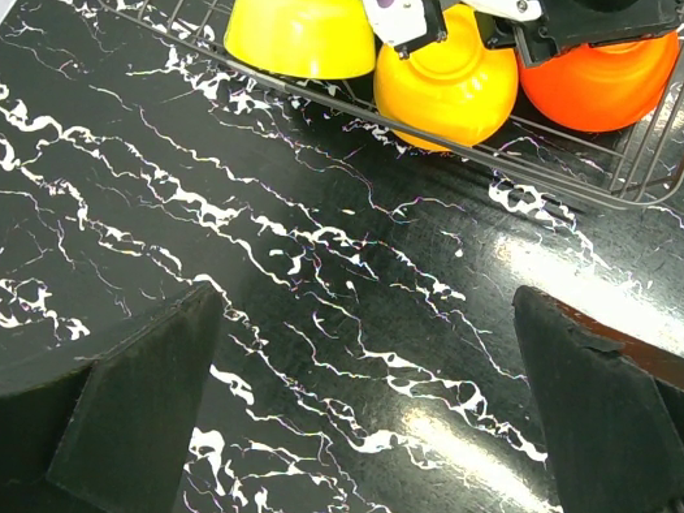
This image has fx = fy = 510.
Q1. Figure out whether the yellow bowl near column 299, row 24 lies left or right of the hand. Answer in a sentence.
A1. To reach the yellow bowl near column 299, row 24, the hand has to go left.

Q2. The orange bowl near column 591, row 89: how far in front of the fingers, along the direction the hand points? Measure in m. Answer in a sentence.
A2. The axial distance from the jaws to the orange bowl near column 591, row 89 is 0.214 m.

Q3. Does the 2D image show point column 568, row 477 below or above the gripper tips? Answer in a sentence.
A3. Point column 568, row 477 appears below the gripper tips in the 2D image.

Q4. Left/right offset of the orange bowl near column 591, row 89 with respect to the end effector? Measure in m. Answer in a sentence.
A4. The arm's lateral step to align the jaws with the orange bowl near column 591, row 89 is 0.147 m right.

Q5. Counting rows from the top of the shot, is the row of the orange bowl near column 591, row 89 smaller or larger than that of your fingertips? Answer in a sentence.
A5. The row number is smaller for the orange bowl near column 591, row 89.

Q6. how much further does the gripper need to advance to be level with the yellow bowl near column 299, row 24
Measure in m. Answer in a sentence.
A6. The fingertips would draw even with the yellow bowl near column 299, row 24 after a forward move of 0.235 m.

